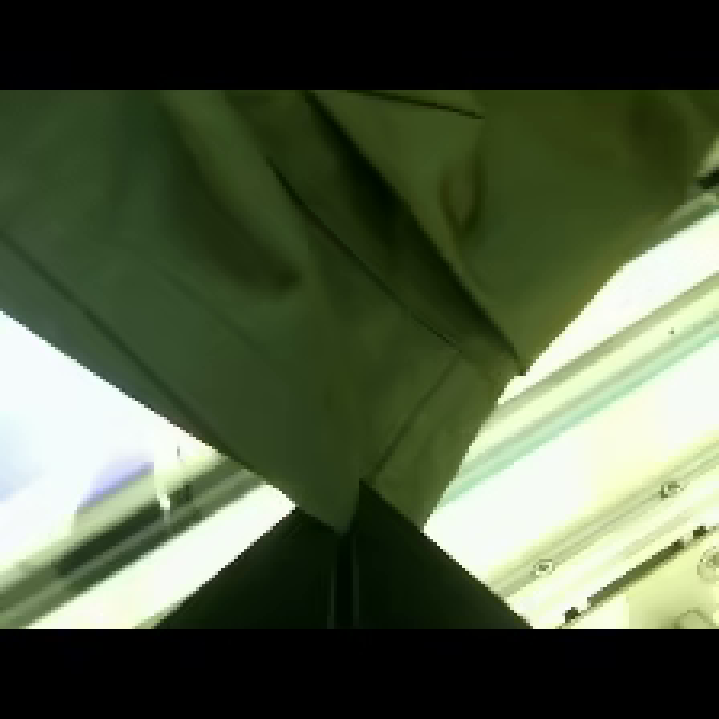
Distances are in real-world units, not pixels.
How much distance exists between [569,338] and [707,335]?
6.6 cm

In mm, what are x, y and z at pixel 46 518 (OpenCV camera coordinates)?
(-113, 57, 302)

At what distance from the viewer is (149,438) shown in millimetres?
301

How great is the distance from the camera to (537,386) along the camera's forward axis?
1.068 feet

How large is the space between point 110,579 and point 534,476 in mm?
184

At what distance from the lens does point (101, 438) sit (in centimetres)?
29.8

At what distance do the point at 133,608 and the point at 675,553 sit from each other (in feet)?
0.810

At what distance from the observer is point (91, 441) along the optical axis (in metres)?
0.297

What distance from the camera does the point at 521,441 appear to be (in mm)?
332

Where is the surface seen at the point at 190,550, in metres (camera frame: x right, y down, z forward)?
(-0.059, 0.074, 0.318)

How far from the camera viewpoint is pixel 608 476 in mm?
344

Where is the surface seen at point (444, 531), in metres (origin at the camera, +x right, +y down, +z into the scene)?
(0.048, 0.069, 0.336)

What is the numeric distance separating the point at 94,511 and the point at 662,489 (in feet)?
0.814

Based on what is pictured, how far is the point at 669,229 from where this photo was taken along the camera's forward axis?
0.317 meters

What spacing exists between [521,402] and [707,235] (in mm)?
105

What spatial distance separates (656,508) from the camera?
0.351m

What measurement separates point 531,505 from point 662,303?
0.104 metres

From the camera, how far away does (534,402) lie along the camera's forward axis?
0.327 m
